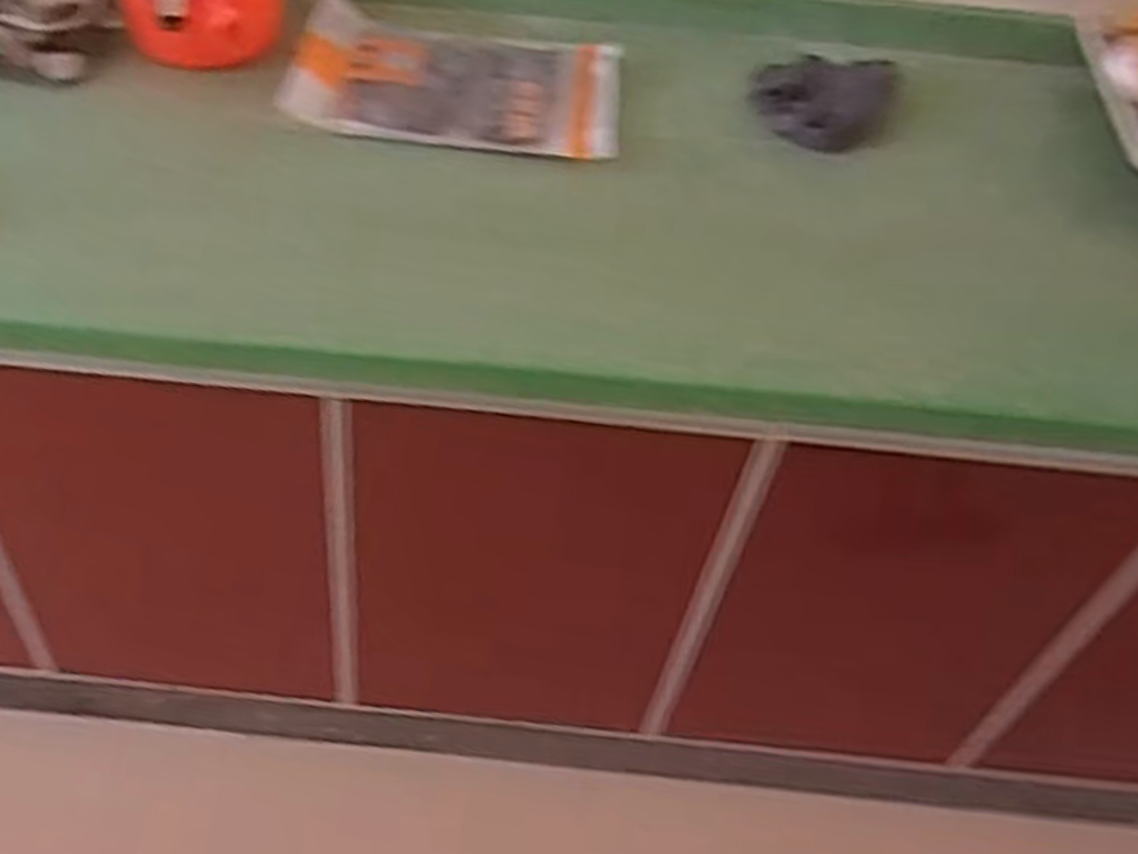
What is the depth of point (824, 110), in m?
1.112
